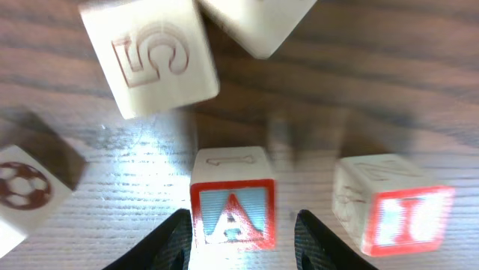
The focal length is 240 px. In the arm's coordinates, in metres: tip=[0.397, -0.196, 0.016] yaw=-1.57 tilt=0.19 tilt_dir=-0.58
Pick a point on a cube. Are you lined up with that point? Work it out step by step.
Cube: at (232, 191)
Going straight down, the gripper lands at: (238, 221)
Offset right in the image ~ -0.003 m
Offset up in the image ~ 0.018 m
Image right, in the arm's axes = (cos(yaw), sin(yaw)) = (cos(-1.57), sin(-1.57)) = (0.001, -1.000)
Image up, in the arm's axes = (-sin(yaw), cos(yaw)) = (1.000, 0.001)
Move = offset right * image right + offset up * image up = -0.003 * (0.001, -1.000) + 0.018 * (1.000, 0.001) = (0.018, 0.003) m
New position = tip + move = (0.397, -0.196) + (0.018, 0.003) = (0.415, -0.193) m
Length of the move = sqrt(0.018**2 + 0.003**2) = 0.018 m
Lined up (within 0.02 m)? 0.018 < 0.02, so yes
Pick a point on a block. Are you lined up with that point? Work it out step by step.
Block: at (145, 32)
Going straight down, the gripper lands at: (238, 221)
Offset right in the image ~ -0.026 m
Offset up in the image ~ 0.067 m
Image right, in the arm's axes = (cos(yaw), sin(yaw)) = (cos(-1.57), sin(-1.57)) = (0.001, -1.000)
Image up, in the arm's axes = (-sin(yaw), cos(yaw)) = (1.000, 0.001)
Move = offset right * image right + offset up * image up = -0.026 * (0.001, -1.000) + 0.067 * (1.000, 0.001) = (0.067, 0.026) m
New position = tip + move = (0.397, -0.196) + (0.067, 0.026) = (0.464, -0.170) m
Length of the move = sqrt(0.067**2 + 0.026**2) = 0.072 m
Lined up (within 0.02 m)? 0.072 >= 0.02, so no
